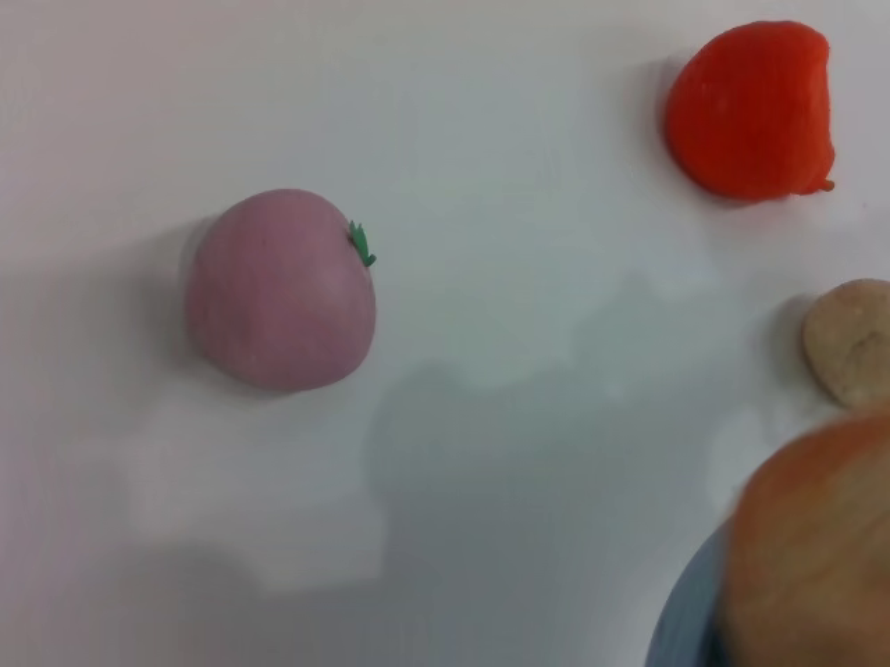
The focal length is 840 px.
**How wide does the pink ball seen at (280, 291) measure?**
2.2 inches

